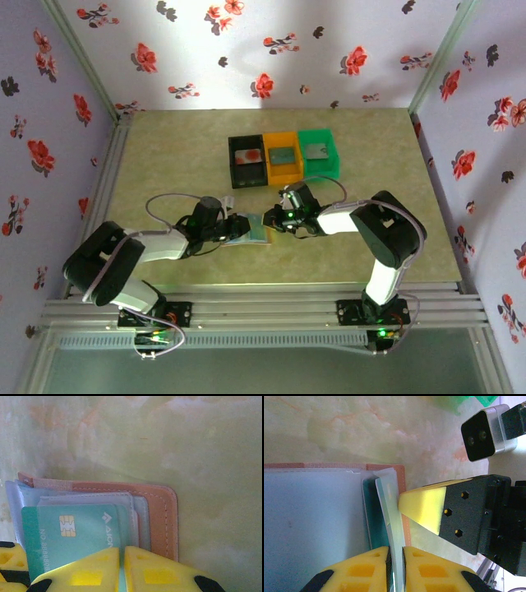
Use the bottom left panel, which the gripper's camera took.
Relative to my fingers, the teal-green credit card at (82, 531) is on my left.
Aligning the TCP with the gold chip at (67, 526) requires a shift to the left.
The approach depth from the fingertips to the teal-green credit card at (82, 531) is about 0.4 inches.
